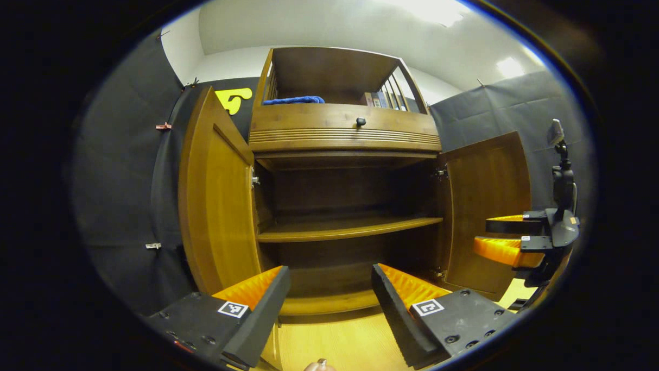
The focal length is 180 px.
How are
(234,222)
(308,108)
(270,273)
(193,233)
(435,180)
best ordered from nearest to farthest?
(193,233)
(270,273)
(234,222)
(308,108)
(435,180)

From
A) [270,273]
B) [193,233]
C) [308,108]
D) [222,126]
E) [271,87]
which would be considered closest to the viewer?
[193,233]

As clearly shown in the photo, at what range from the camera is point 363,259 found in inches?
28.98

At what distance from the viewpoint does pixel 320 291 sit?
565 millimetres

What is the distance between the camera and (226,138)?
19.4 cm

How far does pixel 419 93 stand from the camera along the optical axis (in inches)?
20.20

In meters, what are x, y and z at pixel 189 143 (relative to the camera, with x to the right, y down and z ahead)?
(-0.119, -0.041, 0.109)

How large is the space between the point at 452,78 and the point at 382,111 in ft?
8.59

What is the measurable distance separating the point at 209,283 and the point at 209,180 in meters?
0.12

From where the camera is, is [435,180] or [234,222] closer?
[234,222]

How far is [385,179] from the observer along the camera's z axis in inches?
31.18

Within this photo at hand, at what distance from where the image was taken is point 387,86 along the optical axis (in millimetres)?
772

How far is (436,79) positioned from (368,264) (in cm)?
272.7

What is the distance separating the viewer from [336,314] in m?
0.42

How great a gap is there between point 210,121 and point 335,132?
32.2cm

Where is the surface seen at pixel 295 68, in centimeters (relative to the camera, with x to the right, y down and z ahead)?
(-16.1, -63.1, 63.4)

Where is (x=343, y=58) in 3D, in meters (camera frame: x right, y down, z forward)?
(0.068, -0.654, 0.590)

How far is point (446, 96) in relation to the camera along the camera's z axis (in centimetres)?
164.2

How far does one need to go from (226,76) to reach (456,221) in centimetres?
154.8

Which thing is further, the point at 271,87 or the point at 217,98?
the point at 271,87

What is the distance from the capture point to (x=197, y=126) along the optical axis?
114 millimetres

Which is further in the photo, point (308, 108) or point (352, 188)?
point (352, 188)

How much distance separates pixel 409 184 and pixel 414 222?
0.26m
